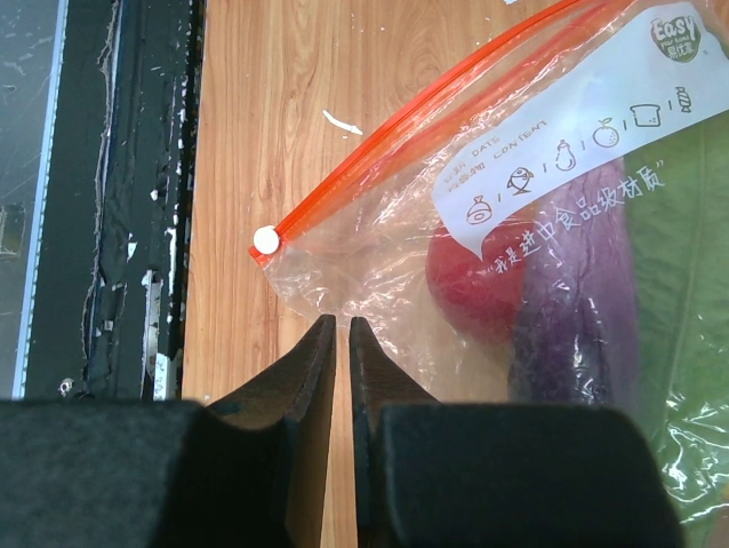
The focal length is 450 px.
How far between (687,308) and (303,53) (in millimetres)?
281

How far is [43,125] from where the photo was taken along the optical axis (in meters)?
0.36

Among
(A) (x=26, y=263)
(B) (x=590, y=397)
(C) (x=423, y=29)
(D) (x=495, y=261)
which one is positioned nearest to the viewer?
(B) (x=590, y=397)

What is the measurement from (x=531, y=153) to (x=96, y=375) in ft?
1.02

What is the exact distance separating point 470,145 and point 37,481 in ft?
0.63

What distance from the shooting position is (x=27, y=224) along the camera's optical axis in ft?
1.13

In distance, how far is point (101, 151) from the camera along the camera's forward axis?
13.33 inches

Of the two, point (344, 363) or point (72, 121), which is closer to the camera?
point (344, 363)

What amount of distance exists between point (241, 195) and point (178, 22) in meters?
0.16

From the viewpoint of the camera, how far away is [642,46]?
172mm

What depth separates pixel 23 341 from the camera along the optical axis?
32.7cm

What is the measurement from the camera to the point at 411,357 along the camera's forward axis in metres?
0.26

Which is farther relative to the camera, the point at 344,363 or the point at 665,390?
the point at 344,363

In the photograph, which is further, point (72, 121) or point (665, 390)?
point (72, 121)

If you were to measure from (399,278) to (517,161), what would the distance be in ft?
0.35

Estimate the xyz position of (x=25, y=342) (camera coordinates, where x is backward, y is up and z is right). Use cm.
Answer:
(-32.6, -5.1, -25.2)

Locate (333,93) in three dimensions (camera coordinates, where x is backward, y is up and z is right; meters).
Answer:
(-0.305, 0.125, -0.022)

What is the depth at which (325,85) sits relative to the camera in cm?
30.7

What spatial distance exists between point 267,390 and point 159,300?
0.846 feet

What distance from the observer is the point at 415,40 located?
297 millimetres

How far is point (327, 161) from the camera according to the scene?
0.30 metres

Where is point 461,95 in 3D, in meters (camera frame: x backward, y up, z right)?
(-0.199, 0.080, 0.043)

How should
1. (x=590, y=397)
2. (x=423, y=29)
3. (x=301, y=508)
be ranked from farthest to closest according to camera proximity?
(x=423, y=29)
(x=590, y=397)
(x=301, y=508)
